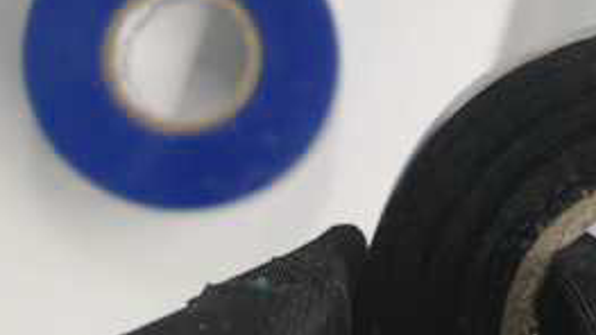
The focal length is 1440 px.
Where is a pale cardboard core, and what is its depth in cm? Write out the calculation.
Pixel: (184, 46)
Opposite edges: (103, 56), (261, 56)
Size in the image = 261 - 103 = 158 px
Real size ≈ 3.7 cm
Depth = focal length × real size / size in the image = 1440 × 3.7 / 158 = 33.7 cm
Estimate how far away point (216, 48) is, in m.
0.353
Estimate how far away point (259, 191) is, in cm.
34.3
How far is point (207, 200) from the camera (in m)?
0.342
